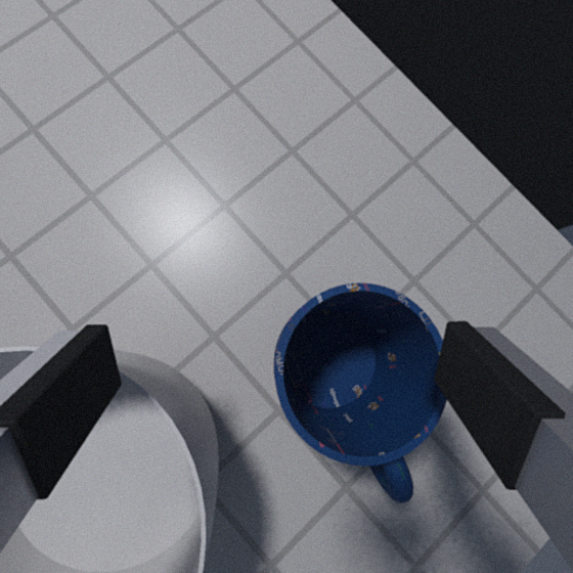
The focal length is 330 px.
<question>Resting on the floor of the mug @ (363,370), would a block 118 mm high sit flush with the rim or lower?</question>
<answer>nope</answer>
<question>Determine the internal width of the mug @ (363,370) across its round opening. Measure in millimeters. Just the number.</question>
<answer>65</answer>
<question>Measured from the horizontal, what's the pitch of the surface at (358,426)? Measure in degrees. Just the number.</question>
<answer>88</answer>
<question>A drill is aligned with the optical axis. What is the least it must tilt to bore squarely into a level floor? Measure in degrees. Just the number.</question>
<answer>9</answer>
